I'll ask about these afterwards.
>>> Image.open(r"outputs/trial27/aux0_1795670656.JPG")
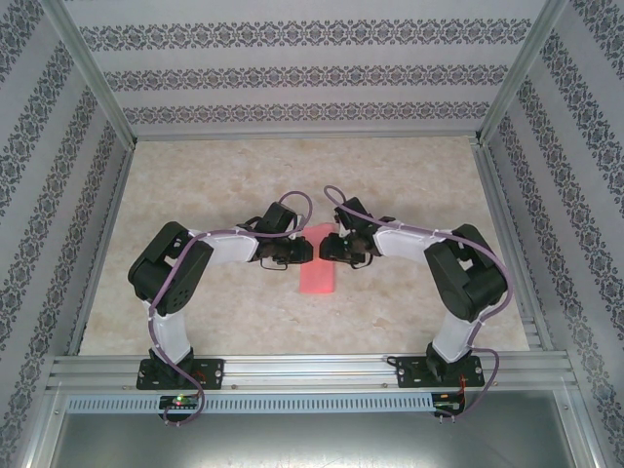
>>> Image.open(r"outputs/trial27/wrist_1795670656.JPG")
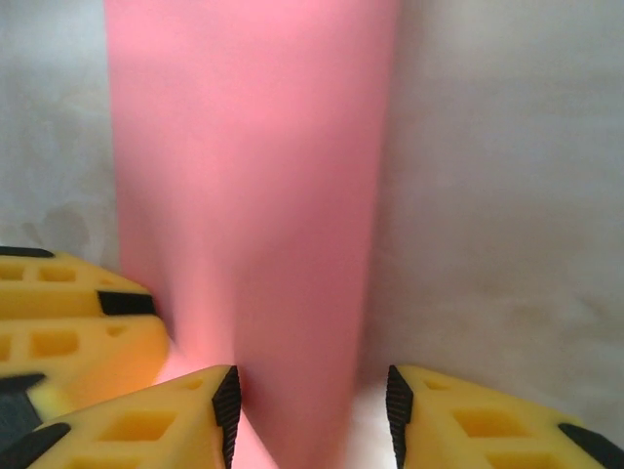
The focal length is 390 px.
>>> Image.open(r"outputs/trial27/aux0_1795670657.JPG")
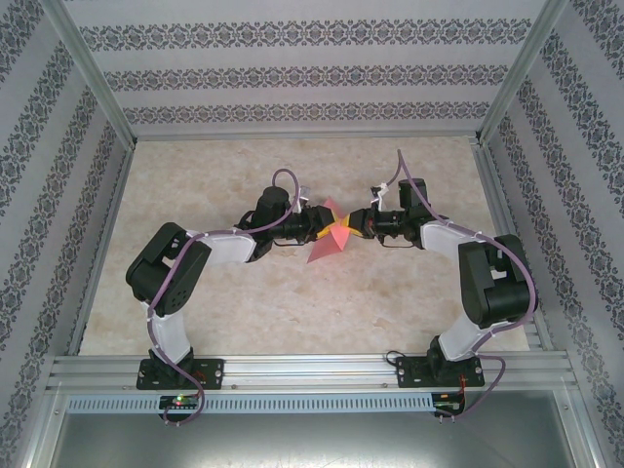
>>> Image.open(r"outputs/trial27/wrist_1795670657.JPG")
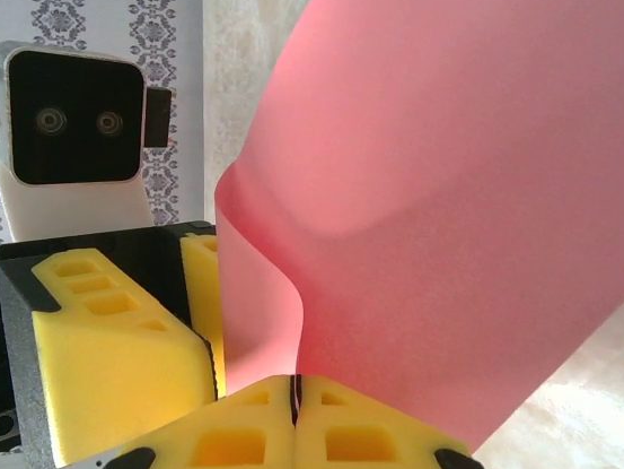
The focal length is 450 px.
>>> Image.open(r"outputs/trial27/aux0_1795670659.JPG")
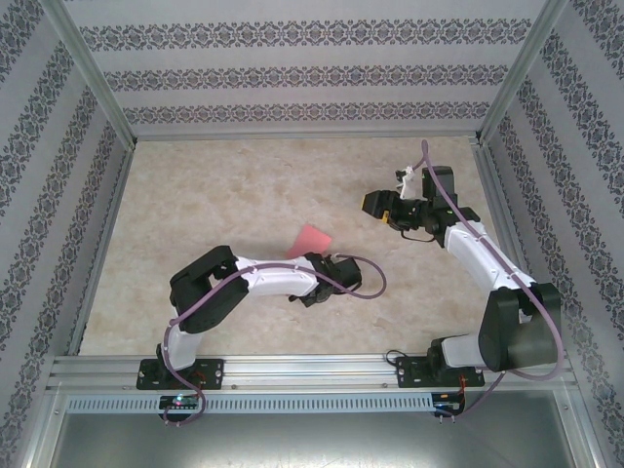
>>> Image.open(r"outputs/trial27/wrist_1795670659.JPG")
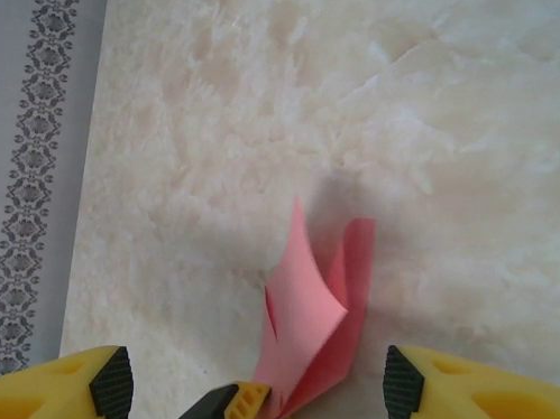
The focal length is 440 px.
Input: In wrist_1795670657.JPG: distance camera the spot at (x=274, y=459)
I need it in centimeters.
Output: 6.1
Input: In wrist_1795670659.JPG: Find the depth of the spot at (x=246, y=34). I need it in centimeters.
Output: 41.4
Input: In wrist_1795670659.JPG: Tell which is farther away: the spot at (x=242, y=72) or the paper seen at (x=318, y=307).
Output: spot at (x=242, y=72)
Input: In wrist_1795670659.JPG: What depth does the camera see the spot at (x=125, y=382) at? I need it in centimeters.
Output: 9.1
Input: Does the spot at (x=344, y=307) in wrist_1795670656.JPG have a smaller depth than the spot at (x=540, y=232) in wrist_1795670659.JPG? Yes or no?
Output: Yes.
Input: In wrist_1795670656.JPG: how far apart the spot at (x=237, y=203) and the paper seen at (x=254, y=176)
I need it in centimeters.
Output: 0.9
